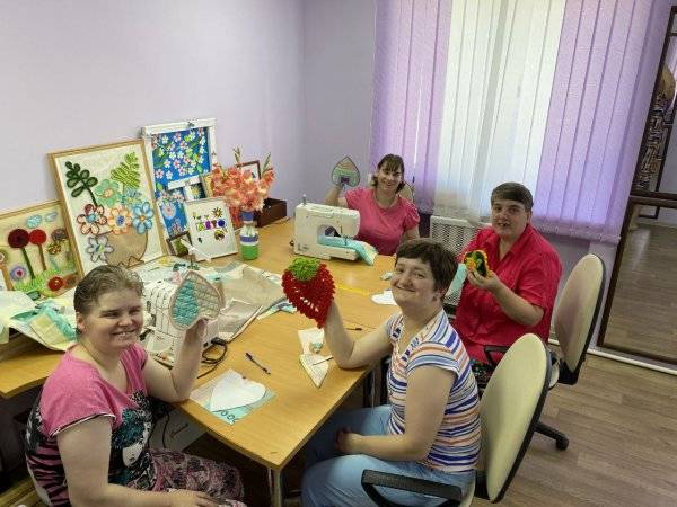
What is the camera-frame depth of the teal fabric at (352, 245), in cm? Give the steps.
Opposite edges: (320, 236), (375, 260)
Physical size parallel to the image plane ~ 30.0 cm
Apparent size = sqrt((375 - 320)**2 + (260 - 236)**2) = 60 px
Focal length ~ 500 px
Depth = focal length * physical size / apparent size = 500 * 30.0 / 60 = 250.0 cm
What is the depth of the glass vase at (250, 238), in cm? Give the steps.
Opposite edges: (247, 210), (249, 260)
Physical size parallel to the image plane ~ 24.6 cm
Apparent size = sqrt((249 - 247)**2 + (260 - 210)**2) = 50 px
Depth = focal length * physical size / apparent size = 500 * 24.6 / 50 = 246.0 cm
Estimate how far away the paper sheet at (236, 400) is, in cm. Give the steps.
Opposite edges: (190, 398), (272, 394)
Physical size parallel to the image plane ~ 24.3 cm
Apparent size = sqrt((272 - 190)**2 + (398 - 394)**2) = 82 px
Depth = focal length * physical size / apparent size = 500 * 24.3 / 82 = 148.2 cm
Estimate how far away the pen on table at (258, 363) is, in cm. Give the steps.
Opposite edges: (245, 352), (270, 374)
Physical size parallel to the image plane ~ 11.2 cm
Apparent size = sqrt((270 - 245)**2 + (374 - 352)**2) = 33 px
Depth = focal length * physical size / apparent size = 500 * 11.2 / 33 = 169.7 cm
